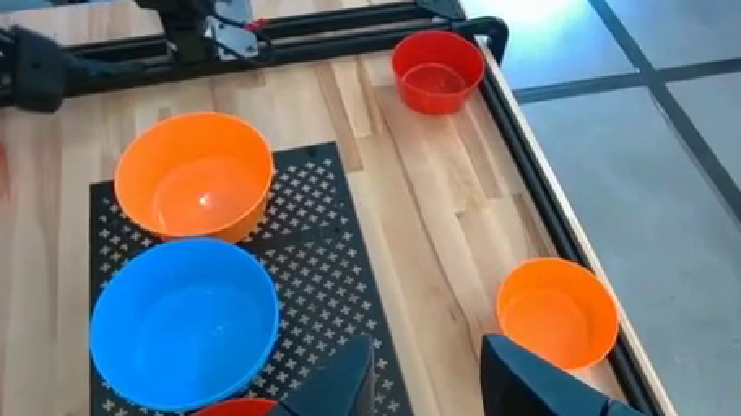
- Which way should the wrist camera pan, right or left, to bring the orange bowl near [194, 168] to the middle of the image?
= left
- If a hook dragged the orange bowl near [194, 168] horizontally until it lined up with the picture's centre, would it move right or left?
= right
